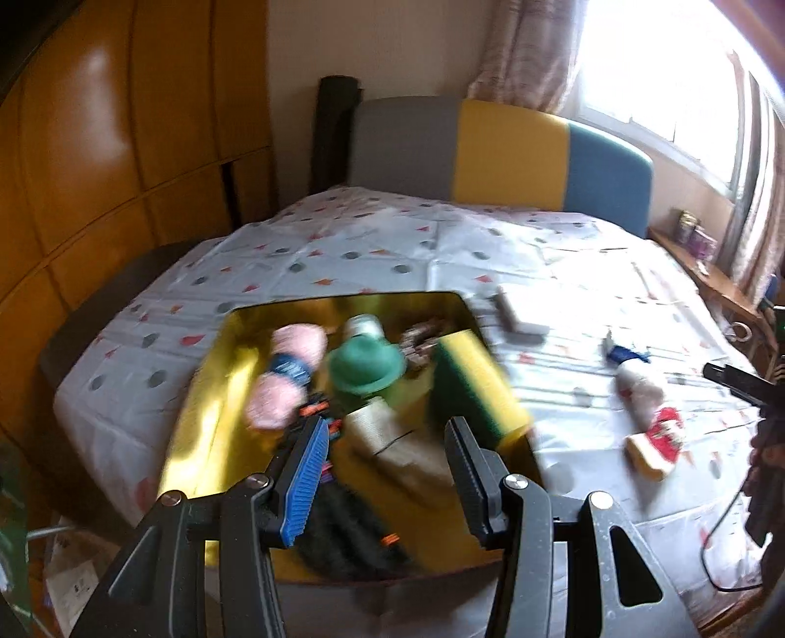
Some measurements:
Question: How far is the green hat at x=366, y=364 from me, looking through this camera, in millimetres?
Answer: Around 275 mm

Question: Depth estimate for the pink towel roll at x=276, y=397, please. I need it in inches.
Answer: Around 9.7 in

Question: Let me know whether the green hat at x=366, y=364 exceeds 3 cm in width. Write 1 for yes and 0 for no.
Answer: 1

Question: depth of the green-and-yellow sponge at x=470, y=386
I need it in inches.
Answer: Around 8.3 in

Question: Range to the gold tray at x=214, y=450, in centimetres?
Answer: Around 24.1 cm

